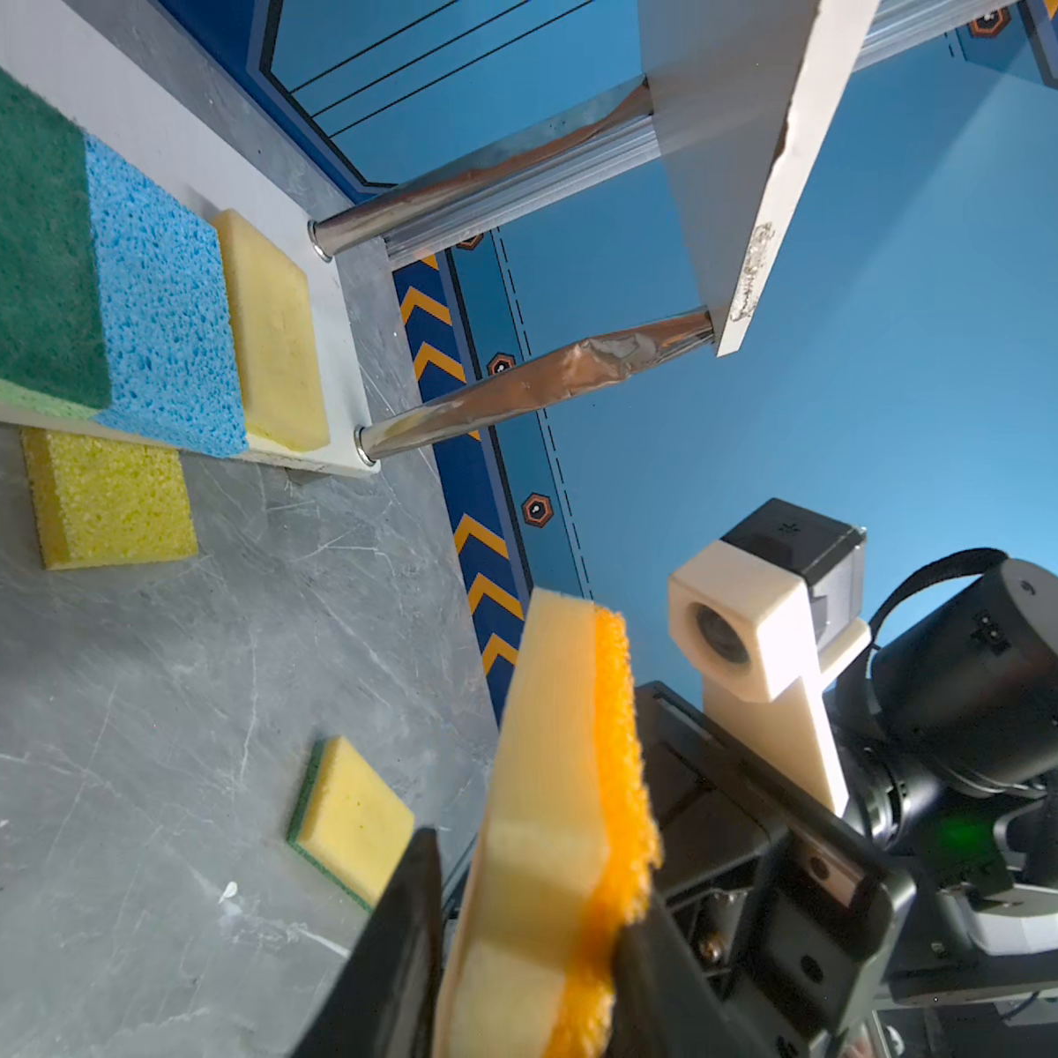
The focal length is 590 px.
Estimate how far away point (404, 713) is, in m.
0.55
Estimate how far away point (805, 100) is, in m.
0.16
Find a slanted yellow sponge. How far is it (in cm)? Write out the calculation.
Location: (354, 824)
Edge pixels: (312, 863), (382, 781)
Size in the image = sqrt((382 - 312)**2 + (863 - 781)**2) = 108 px
Real size ~ 7.2 cm
Depth = focal length * real size / size in the image = 590 * 7.2 / 108 = 39.3 cm
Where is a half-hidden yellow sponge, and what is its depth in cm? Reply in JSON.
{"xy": [113, 512], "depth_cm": 29.4}
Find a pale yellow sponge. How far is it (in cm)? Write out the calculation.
Location: (266, 280)
Edge pixels: (257, 230), (292, 449)
Size in the image = sqrt((292 - 257)**2 + (449 - 230)**2) = 222 px
Real size ~ 12.4 cm
Depth = focal length * real size / size in the image = 590 * 12.4 / 222 = 33.0 cm
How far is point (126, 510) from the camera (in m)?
0.30
